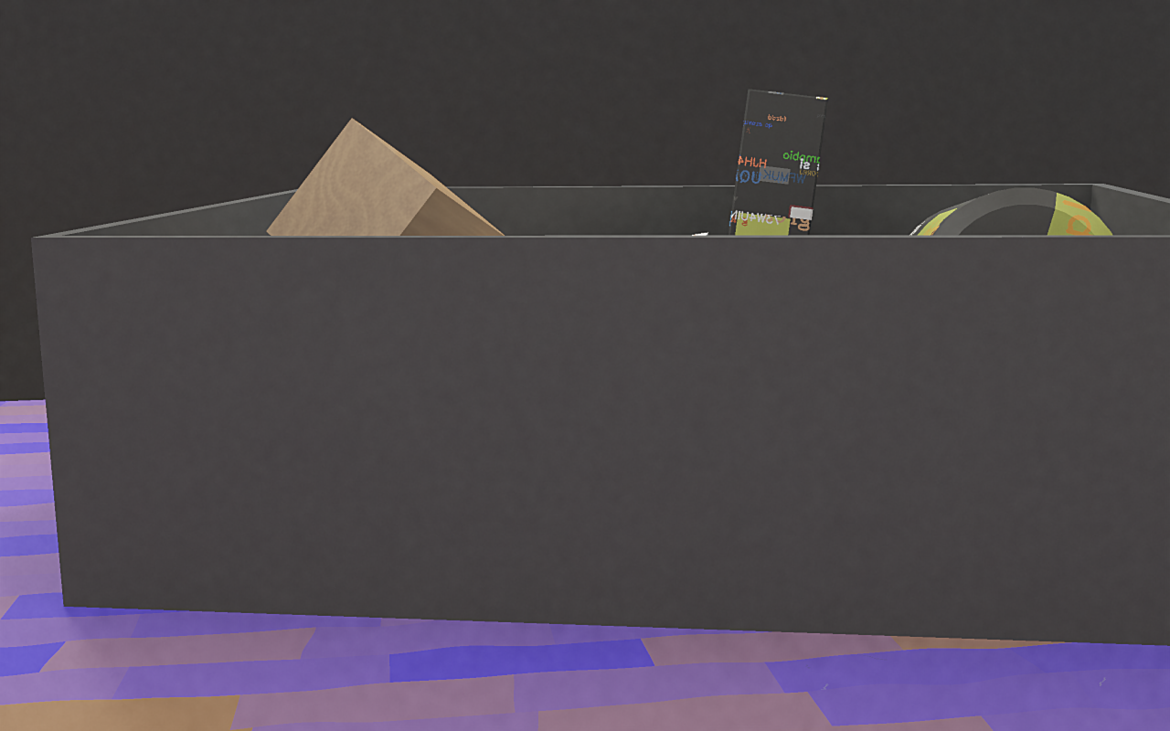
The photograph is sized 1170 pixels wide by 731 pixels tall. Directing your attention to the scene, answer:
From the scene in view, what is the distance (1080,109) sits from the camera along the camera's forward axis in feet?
3.802

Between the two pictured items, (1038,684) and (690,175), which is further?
(690,175)

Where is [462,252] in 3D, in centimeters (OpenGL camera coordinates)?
(-3.6, 3.4, -40.4)

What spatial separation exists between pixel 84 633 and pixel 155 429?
0.066 meters

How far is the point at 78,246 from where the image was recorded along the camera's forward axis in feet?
1.374

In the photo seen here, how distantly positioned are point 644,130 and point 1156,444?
2.519ft

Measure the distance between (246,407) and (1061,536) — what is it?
248mm

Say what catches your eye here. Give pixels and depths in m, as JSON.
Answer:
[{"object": "box", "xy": [778, 164], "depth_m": 0.528}]

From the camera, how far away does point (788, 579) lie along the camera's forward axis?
410 millimetres

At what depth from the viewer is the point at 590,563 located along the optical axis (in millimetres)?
417

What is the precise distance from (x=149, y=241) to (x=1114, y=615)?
0.310 meters

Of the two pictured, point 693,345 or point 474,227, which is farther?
point 474,227

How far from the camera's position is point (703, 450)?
406mm

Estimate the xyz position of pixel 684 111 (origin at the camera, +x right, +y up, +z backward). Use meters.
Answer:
(0.081, 0.209, -1.118)

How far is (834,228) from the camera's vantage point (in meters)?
0.639

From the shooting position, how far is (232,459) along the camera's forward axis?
426 millimetres

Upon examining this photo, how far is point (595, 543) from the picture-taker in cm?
41.6
